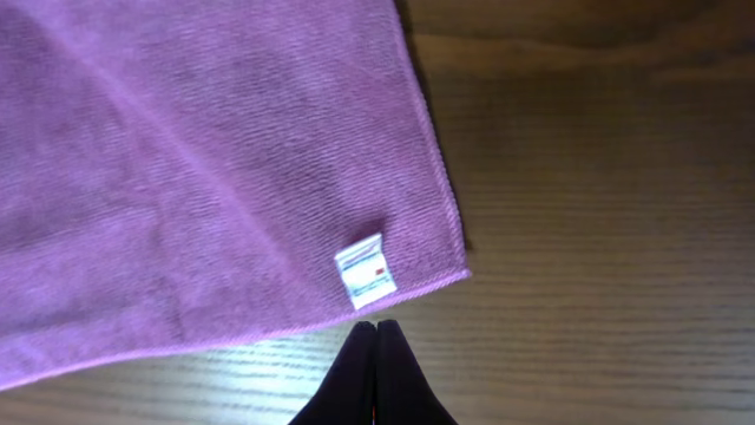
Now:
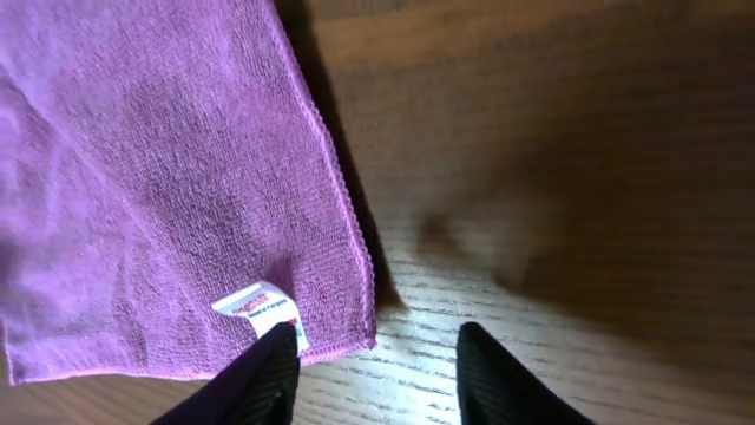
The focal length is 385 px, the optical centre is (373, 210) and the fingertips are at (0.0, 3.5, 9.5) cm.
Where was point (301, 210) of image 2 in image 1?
[396, 178]
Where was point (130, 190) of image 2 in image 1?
[242, 154]
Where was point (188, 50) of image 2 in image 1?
[308, 33]
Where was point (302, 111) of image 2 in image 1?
[413, 100]
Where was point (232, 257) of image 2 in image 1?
[331, 218]
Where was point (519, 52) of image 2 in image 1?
[560, 81]
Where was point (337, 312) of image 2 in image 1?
[425, 257]
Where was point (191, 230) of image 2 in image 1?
[299, 193]
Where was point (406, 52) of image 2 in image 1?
[487, 69]
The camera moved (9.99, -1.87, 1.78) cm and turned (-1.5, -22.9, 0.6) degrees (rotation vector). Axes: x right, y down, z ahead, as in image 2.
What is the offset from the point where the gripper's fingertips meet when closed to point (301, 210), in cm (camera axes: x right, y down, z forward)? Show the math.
In image 1: (396, 178)
Lens distortion: small
Without the rotation = (396, 178) rotated by (1.5, 22.9, -0.6) degrees = (563, 162)
Disparity in x = 563 − 301 = 262 px
Pixels from centre = 563 − 373 = 190 px
Depth = (focal length × move right − pixels from centre × move ahead) ÷ disparity = (385 × 9.99 − 190 × 1.78) ÷ 262 = (3846.15 − 338.2) ÷ 262 = 3507.95 ÷ 262 = 13.4 cm
Right of the camera = (x − centre x) × depth ÷ focal length = (301 − 373) × 13.4 ÷ 385 = -2.5 cm
Down from the camera = (y − centre y) × depth ÷ focal length = (210 − 210) × 13.4 ÷ 385 = 0.0 cm
Offset = (right, down, depth) − fingertips = (-2.5, 0.0, 13.4) − (0.0, 3.5, 9.5) = (-2.5, -3.5, 3.9) cm
Would the fingertips close on that exact spot? no
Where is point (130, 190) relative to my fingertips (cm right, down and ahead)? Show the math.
In image 1: (242, 154)
Lens distortion: small
Without the rotation = (242, 154) rotated by (1.5, 22.9, -0.6) degrees = (400, 147)
Disparity in x = 400 − 130 = 270 px
Pixels from centre = 400 − 373 = 27 px
Depth = (focal length × move right − pixels from centre × move ahead) ÷ disparity = (385 × 9.99 − 27 × 1.78) ÷ 270 = (3846.15 − 48.06) ÷ 270 = 3798.09 ÷ 270 = 14.1 cm
Right of the camera = (x − centre x) × depth ÷ focal length = (130 − 373) × 14.1 ÷ 385 = -8.9 cm
Down from the camera = (y − centre y) × depth ÷ focal length = (190 − 210) × 14.1 ÷ 385 = -0.7 cm
Offset = (right, down, depth) − fingertips = (-8.9, -0.7, 14.1) − (0.0, 3.5, 9.5) = (-8.9, -4.2, 4.6) cm
Would the fingertips close on that exact spot? no
